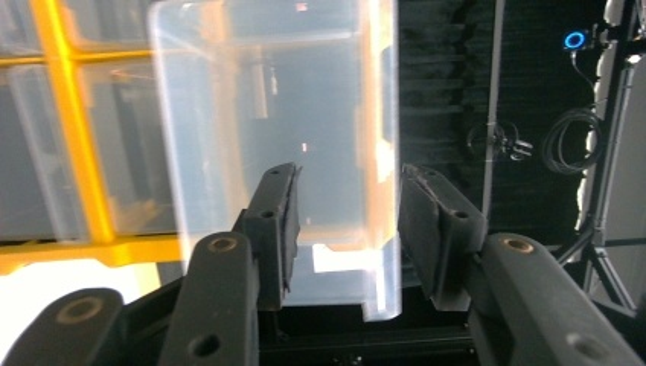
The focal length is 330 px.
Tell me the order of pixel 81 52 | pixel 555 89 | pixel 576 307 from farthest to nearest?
pixel 555 89 → pixel 81 52 → pixel 576 307

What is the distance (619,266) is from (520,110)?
1469 mm

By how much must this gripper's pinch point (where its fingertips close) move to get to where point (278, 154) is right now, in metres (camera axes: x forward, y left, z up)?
(0.100, 0.037, 0.027)

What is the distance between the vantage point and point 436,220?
8.2 cm

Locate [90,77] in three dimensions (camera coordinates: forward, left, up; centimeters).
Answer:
(20.3, 14.3, 6.6)

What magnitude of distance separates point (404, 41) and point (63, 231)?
7.178ft

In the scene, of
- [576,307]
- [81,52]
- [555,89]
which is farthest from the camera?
[555,89]

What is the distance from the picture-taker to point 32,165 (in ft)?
0.696

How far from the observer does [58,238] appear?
220 millimetres

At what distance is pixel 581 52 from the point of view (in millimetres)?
1350

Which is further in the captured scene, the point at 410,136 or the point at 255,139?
the point at 410,136

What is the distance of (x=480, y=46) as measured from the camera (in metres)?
2.059

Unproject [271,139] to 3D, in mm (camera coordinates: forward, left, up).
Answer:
(210, 31, 28)

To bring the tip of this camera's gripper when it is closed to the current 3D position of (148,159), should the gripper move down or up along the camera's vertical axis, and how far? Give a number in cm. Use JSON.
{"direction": "up", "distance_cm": 2.4}

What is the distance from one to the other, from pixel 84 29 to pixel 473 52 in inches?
90.04

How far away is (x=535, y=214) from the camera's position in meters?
2.288

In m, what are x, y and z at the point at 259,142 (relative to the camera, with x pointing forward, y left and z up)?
(0.210, 0.039, 0.026)

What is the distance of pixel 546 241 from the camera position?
2.327 m

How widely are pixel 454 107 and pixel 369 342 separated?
5.108 feet

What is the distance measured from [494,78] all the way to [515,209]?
0.904m

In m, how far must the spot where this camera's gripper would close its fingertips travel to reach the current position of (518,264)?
0.058

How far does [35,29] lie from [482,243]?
0.255 metres

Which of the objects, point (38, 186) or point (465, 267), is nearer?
point (465, 267)

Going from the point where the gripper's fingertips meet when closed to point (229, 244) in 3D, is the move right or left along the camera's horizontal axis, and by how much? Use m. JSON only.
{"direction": "left", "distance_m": 0.030}

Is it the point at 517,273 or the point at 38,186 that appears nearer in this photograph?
the point at 517,273

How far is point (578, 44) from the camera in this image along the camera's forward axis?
129.4 cm

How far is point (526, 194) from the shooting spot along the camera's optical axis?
7.396ft
